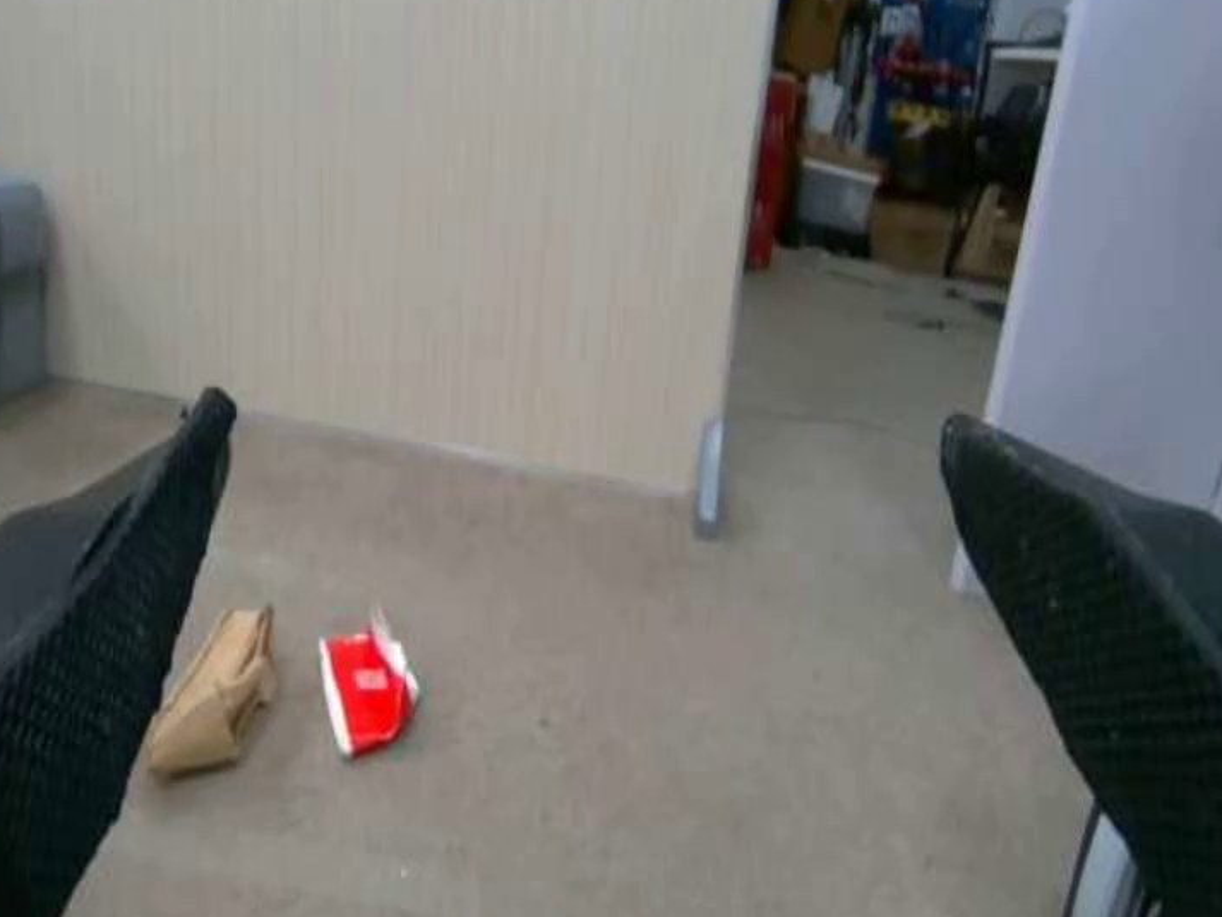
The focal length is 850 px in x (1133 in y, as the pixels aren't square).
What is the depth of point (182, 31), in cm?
140.5
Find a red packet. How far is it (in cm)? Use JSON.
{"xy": [367, 676], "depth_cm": 91.7}
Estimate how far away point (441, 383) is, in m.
1.495
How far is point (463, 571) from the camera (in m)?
1.175
